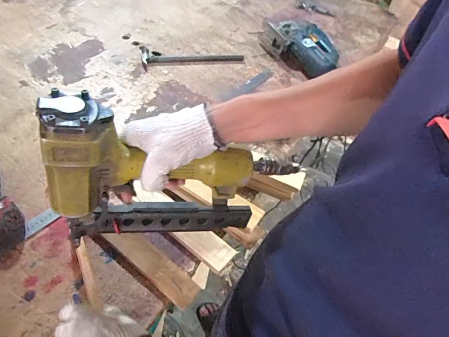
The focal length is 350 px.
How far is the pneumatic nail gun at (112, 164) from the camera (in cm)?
44.4
